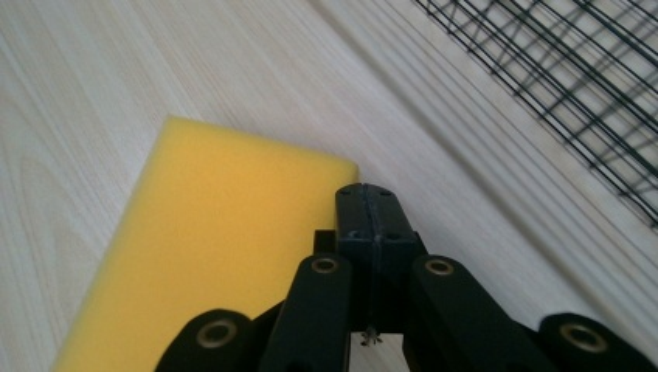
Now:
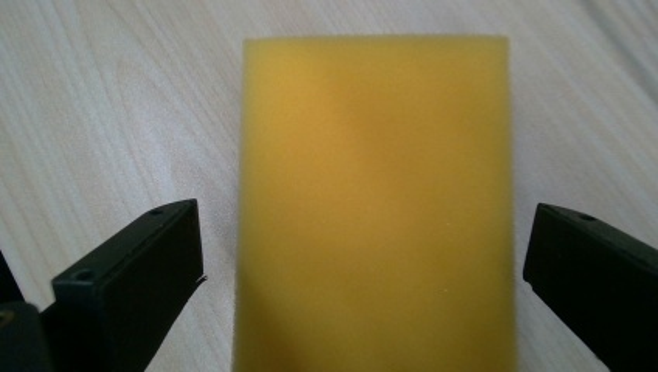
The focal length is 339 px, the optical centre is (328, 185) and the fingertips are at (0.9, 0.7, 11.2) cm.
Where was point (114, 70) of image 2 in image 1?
[19, 163]
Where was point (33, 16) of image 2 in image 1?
out of view
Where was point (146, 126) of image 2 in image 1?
[41, 207]
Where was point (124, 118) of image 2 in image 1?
[24, 202]
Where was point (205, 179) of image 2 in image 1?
[85, 248]
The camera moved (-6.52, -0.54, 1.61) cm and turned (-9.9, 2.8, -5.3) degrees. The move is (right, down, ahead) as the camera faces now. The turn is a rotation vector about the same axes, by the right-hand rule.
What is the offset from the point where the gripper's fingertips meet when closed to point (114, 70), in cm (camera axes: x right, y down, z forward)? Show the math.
Same point in image 1: (19, 163)
Lens distortion: small
Without the rotation = (19, 163) rotated by (9.9, -2.8, 5.3) degrees = (-18, 68)
Disparity in x = -18 − 114 = -132 px
Pixels from centre = -18 − 328 = -346 px
Depth = (focal length × move right − pixels from centre × move ahead) ÷ disparity = (339 × (-6.52) − (-346) × 1.61) ÷ (-132) = (-2210.28 − (-557.06)) ÷ (-132) = -1653.22 ÷ (-132) = 12.5 cm
Right of the camera = (x − centre x) × depth ÷ focal length = (114 − 328) × 12.5 ÷ 339 = -7.9 cm
Down from the camera = (y − centre y) × depth ÷ focal length = (70 − 185) × 12.5 ÷ 339 = -4.2 cm
Offset = (right, down, depth) − fingertips = (-7.9, -4.2, 12.5) − (0.9, 0.7, 11.2) = (-8.8, -4.9, 1.3) cm
Between the fingers? no
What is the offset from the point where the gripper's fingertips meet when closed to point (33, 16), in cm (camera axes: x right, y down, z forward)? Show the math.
Same point in image 1: out of view, so can't triangulate
Depth ≈ 12.9 cm
Right of the camera = (x − centre x) × depth ÷ focal length = (33 − 328) × 12.9 ÷ 339 = -11.2 cm
Down from the camera = (y − centre y) × depth ÷ focal length = (16 − 185) × 12.9 ÷ 339 = -6.4 cm
Offset = (right, down, depth) − fingertips = (-11.2, -6.4, 12.9) − (0.9, 0.7, 11.2) = (-12.1, -7.1, 1.7) cm
Between the fingers? no
